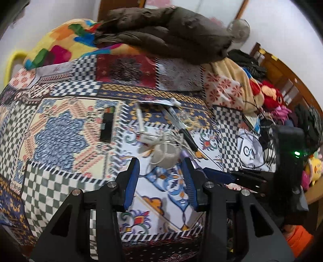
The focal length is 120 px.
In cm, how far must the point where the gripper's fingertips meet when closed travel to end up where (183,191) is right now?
9.2

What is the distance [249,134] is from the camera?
0.470m

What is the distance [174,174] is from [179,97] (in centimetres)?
20.2

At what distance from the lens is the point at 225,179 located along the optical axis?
6.27 inches

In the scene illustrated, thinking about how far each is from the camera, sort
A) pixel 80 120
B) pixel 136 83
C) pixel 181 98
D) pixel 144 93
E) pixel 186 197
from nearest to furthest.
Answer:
pixel 186 197
pixel 80 120
pixel 144 93
pixel 181 98
pixel 136 83

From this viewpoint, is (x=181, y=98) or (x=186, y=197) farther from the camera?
(x=181, y=98)

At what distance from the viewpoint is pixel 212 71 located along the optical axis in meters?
0.414

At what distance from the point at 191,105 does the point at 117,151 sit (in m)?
0.213

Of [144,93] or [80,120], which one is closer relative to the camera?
[80,120]

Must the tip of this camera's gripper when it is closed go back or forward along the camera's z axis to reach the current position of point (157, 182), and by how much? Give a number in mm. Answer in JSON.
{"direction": "forward", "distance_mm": 52}

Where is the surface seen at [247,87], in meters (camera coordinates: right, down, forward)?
(0.429, -0.209, 0.483)

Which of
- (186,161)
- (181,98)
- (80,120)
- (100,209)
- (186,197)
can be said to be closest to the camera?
(100,209)

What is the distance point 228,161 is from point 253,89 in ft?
1.560

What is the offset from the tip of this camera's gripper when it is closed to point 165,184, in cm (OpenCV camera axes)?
(0.6, 5.2, 5.3)

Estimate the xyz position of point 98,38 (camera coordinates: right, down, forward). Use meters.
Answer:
(-0.282, -0.403, 0.383)

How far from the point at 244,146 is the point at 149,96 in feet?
1.280

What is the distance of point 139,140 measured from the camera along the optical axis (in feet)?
0.712

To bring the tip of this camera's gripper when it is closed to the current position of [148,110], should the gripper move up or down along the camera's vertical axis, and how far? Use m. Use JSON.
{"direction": "up", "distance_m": 0.076}

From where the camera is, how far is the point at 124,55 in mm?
324

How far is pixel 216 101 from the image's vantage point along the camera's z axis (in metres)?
0.356

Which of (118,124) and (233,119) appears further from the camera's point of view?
(233,119)

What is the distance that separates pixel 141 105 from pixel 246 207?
0.256m

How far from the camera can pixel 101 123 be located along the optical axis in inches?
8.45

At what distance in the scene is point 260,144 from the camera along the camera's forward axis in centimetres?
42.4

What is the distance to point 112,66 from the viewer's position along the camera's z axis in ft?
1.099

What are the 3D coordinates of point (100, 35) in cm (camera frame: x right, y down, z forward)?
(-26.7, -41.6, 37.6)

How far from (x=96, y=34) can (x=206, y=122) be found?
0.580 meters
